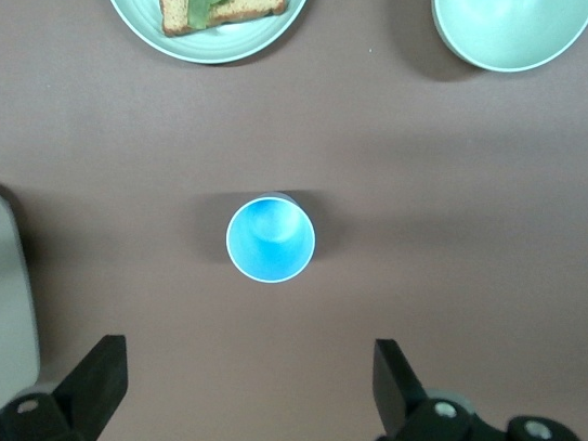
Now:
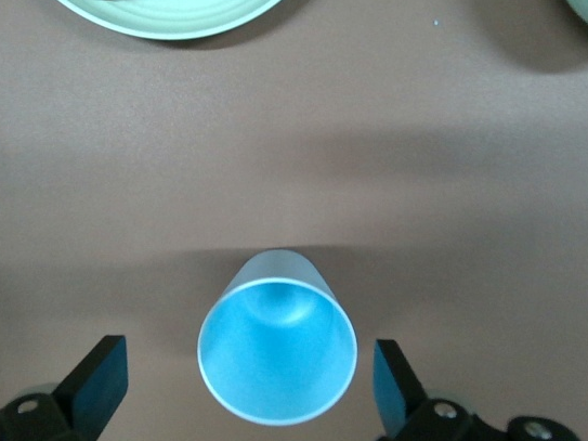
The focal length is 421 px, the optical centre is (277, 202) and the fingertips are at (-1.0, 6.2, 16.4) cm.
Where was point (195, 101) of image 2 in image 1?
[222, 99]
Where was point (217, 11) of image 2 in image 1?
[236, 44]
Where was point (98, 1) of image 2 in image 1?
[164, 38]
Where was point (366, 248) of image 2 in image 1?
[329, 193]
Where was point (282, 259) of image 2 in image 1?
[274, 195]
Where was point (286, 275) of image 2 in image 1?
[276, 196]
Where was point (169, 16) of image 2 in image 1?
[207, 47]
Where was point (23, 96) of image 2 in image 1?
[115, 95]
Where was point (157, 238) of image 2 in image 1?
[197, 185]
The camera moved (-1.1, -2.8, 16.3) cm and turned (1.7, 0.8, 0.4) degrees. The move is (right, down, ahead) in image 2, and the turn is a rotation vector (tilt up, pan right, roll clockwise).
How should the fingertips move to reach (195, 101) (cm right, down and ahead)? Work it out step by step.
Match in image 1: (222, 99)
Lens distortion: small
With the camera's turn undone = (222, 99) rotated by (-1.7, -0.8, -0.4) degrees = (216, 112)
Parallax in x = 216 - 195 = 21 px
Pixels from centre = 216 - 277 = -61 px
Depth = (focal length * move right - pixels from centre * move ahead) / parallax = (421 * (-1.1) - (-61) * 16.3) / 21 = (-463.1 - (-994.3)) / 21 = 531.2 / 21 = 25.3 cm
Right of the camera = (x - centre x) * depth / focal length = (195 - 277) * 25.3 / 421 = -4.9 cm
Down from the camera = (y - centre y) * depth / focal length = (101 - 202) * 25.3 / 421 = -6.1 cm
Offset = (right, down, depth) - fingertips = (-4.9, -6.1, 25.3) - (-1.0, 6.2, 16.4) = (-3.9, -12.3, 8.9) cm
Between the fingers? no
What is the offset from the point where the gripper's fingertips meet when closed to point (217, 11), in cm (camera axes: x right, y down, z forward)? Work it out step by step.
Match in image 1: (236, 44)
Lens distortion: small
With the camera's turn undone = (236, 44) rotated by (-1.7, -0.8, -0.4) degrees = (229, 58)
Parallax in y = 58 - 11 = 47 px
Pixels from centre = 58 - 202 = -144 px
Depth = (focal length * move down - pixels from centre * move ahead) / parallax = (421 * (-2.8) - (-144) * 16.3) / 47 = (-1178.8 - (-2347.2)) / 47 = 1168.4 / 47 = 24.9 cm
Right of the camera = (x - centre x) * depth / focal length = (217 - 277) * 24.9 / 421 = -3.5 cm
Down from the camera = (y - centre y) * depth / focal length = (11 - 202) * 24.9 / 421 = -11.3 cm
Offset = (right, down, depth) - fingertips = (-3.5, -11.3, 24.9) - (-1.0, 6.2, 16.4) = (-2.5, -17.5, 8.5) cm
Between the fingers? no
